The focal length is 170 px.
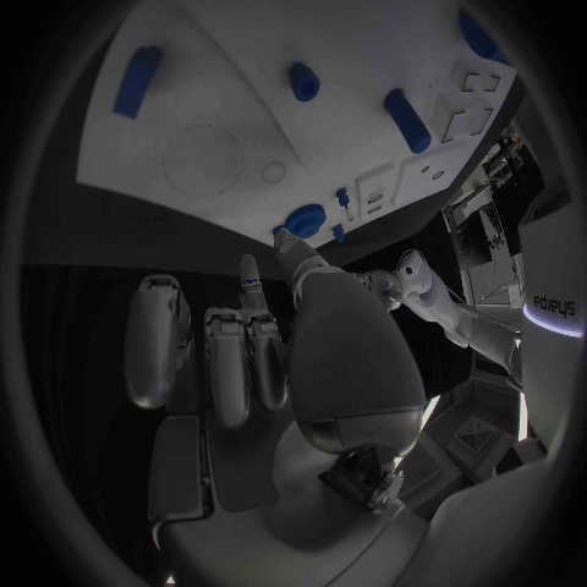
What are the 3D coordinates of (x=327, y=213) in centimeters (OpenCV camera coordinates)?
(6.1, -10.1, 24.7)

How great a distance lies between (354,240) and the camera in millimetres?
422

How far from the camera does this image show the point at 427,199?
280 mm

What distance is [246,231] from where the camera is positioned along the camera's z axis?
0.22 m

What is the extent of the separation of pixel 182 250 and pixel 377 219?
1.248ft

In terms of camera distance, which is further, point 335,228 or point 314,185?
point 335,228

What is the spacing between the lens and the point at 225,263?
301mm

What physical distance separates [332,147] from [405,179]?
0.504 feet

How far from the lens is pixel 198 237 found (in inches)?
7.73

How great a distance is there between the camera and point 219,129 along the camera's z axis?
0.08 m

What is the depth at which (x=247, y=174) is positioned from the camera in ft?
0.43

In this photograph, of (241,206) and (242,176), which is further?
(241,206)

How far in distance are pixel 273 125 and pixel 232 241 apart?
165mm

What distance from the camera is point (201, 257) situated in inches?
9.64

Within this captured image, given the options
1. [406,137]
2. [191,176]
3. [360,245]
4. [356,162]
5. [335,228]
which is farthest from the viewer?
[360,245]

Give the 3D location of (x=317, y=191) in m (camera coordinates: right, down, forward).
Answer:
(0.035, -0.099, 0.186)

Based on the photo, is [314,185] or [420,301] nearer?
[314,185]

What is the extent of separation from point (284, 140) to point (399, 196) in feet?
0.77

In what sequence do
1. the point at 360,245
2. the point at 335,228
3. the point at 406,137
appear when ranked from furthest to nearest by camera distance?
the point at 360,245
the point at 335,228
the point at 406,137

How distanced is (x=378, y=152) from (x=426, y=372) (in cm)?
141.5

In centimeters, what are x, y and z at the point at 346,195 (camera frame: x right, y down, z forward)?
(7.6, -10.3, 19.5)

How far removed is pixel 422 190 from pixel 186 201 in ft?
1.20

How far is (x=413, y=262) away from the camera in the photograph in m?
0.31
